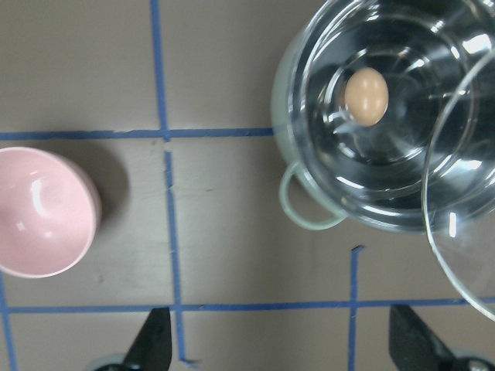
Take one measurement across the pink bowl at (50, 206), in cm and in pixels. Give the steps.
Physical span ≈ 14.1 cm
Opposite edges: (50, 153), (50, 275)
Span in pixels = 275 − 153 = 122 px
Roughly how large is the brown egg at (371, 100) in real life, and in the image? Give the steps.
Physical span ≈ 4.9 cm
Opposite edges: (349, 78), (384, 113)
Span in pixels = √((384 − 349)² + (113 − 78)²) = 49 px
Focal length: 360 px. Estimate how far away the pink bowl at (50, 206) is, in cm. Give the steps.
Distance = focal length × physical span / span in pixels = 360 × 14.1 / 122 = 41.6 cm
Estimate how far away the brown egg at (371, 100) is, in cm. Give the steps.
Distance = focal length × physical span / span in pixels = 360 × 4.9 / 49 = 36.0 cm
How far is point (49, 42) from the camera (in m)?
0.422
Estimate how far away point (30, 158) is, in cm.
41.4
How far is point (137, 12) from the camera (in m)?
0.416
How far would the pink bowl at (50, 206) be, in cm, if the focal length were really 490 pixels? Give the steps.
Distance = focal length × physical span / span in pixels = 490 × 14.1 / 122 = 56.6 cm
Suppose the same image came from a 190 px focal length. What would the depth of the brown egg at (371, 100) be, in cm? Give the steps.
Distance = focal length × physical span / span in pixels = 190 × 4.9 / 49 = 19.0 cm
